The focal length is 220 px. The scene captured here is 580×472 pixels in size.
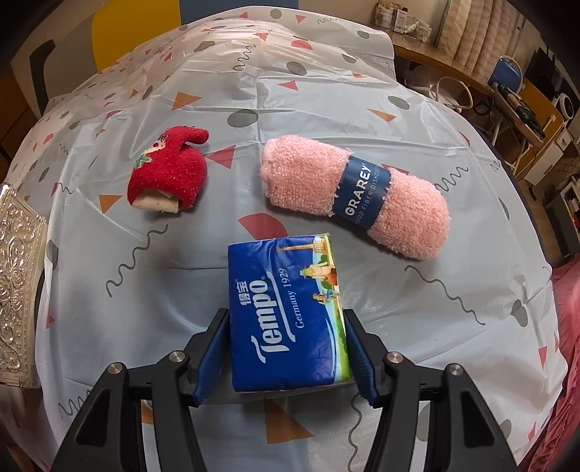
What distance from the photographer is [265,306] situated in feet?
0.317

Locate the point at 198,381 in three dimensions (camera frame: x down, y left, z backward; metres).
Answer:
(0.044, 0.030, -0.064)

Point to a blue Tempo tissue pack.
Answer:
(286, 312)

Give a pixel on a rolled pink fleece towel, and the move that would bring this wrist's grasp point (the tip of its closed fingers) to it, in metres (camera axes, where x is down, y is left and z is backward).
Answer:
(308, 178), offset (-0.077, -0.012, 0.013)

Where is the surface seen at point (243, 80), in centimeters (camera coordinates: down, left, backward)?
(-20.2, 4.9, -19.9)

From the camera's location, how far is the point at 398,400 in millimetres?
51

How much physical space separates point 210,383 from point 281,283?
0.178 feet

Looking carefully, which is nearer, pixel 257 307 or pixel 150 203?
pixel 257 307

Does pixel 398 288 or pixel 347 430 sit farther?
pixel 398 288

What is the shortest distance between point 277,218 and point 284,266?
0.161ft

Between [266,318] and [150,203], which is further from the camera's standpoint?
[150,203]

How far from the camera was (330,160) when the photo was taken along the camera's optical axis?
115 mm

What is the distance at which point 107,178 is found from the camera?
6.36 inches

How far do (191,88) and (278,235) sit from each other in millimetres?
206

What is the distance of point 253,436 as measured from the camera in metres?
0.090

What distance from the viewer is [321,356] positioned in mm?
86

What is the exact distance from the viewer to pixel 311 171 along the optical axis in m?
0.115

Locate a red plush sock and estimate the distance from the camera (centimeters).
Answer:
(170, 174), 11.0 centimeters

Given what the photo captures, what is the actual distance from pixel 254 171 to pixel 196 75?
165 millimetres

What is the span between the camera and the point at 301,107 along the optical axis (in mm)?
192

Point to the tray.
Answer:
(18, 290)
